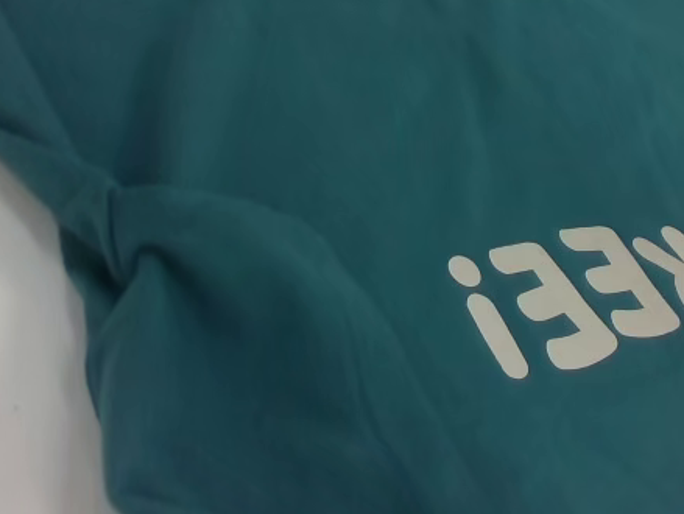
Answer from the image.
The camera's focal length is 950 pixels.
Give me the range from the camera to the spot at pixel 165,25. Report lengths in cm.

36.4

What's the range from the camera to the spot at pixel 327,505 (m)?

0.257

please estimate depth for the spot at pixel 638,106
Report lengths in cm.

45.8

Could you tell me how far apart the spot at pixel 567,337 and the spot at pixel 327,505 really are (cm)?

12.2

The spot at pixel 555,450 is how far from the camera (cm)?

30.1

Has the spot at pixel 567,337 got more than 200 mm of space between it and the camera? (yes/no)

Yes

